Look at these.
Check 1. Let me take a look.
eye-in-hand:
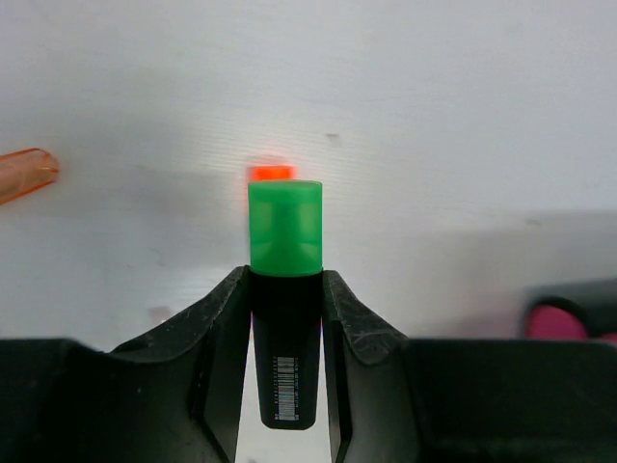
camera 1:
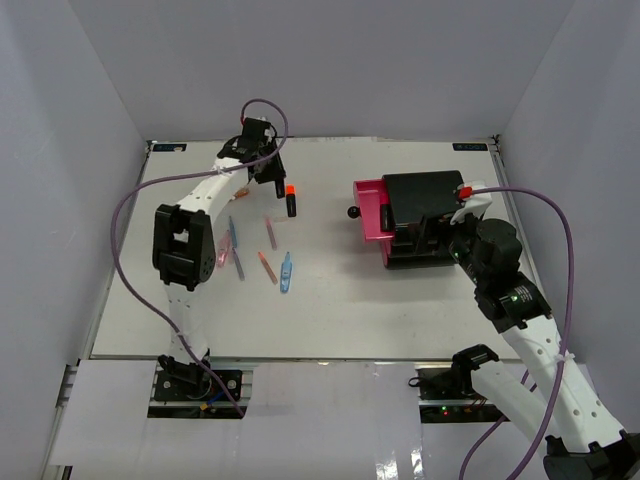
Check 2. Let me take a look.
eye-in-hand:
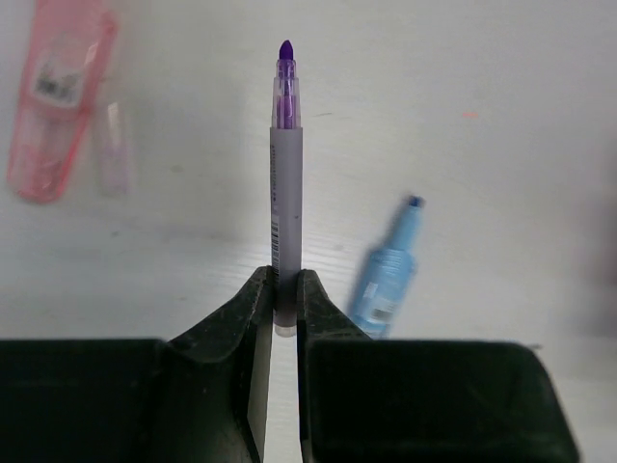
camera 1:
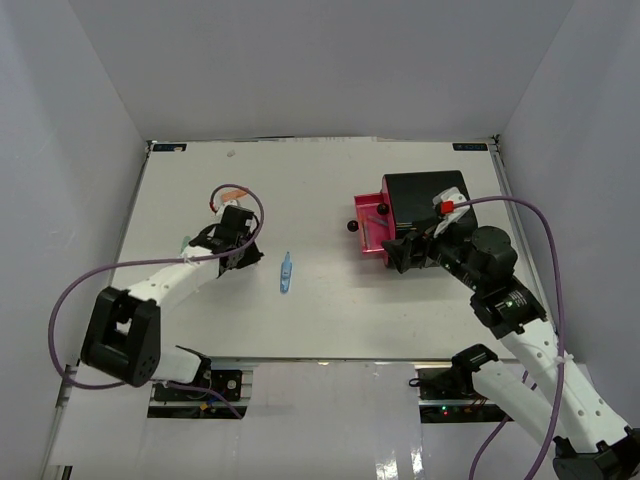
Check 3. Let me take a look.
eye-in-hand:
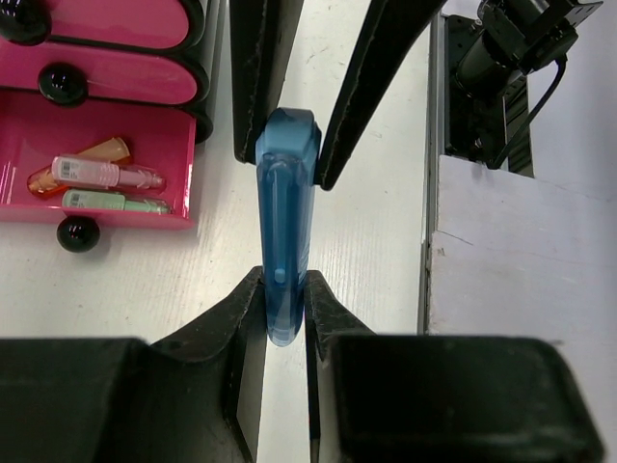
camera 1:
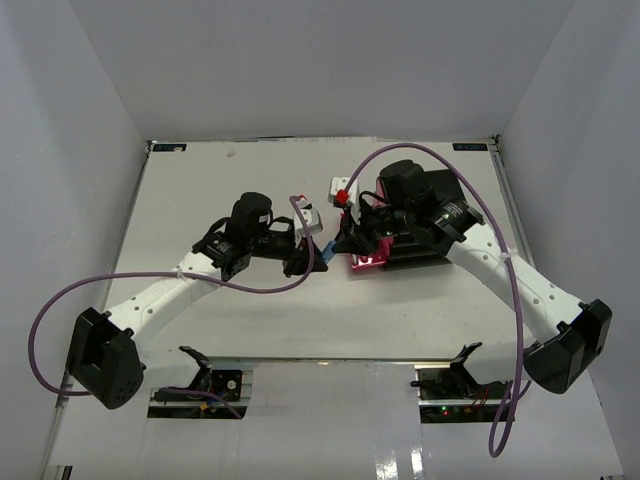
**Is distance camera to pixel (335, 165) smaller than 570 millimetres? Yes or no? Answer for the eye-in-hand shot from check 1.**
Yes.

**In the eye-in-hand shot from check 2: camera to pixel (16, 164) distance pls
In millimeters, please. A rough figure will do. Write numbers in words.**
One hundred fifty-six millimetres.

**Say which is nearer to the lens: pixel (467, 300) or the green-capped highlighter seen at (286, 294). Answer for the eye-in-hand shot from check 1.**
The green-capped highlighter seen at (286, 294).

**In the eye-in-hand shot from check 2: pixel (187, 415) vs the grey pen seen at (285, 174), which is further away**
The grey pen seen at (285, 174).

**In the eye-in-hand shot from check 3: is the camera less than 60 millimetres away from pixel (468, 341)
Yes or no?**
Yes.

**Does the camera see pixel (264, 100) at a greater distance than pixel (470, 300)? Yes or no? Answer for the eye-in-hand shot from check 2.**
No.

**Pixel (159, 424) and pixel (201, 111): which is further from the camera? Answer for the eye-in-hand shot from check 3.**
Pixel (201, 111).

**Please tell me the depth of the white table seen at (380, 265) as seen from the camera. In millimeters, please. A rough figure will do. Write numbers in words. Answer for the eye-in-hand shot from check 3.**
Three hundred sixty-three millimetres.

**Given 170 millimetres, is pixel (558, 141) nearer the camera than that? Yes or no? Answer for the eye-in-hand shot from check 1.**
No.

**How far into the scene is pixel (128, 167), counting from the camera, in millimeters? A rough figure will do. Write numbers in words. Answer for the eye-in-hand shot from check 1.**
Two hundred twenty-three millimetres.

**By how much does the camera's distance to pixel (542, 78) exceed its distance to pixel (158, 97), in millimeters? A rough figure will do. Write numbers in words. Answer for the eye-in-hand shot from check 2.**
Forty-eight millimetres.

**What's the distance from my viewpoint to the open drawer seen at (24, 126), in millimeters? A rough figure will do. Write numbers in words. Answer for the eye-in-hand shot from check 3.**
Three hundred thirty-two millimetres.

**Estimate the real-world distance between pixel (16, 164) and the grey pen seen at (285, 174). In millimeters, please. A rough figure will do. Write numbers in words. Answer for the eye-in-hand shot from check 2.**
One hundred eighteen millimetres.

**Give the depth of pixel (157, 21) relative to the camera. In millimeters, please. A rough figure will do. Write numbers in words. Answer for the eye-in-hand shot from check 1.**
Two hundred fifteen millimetres.

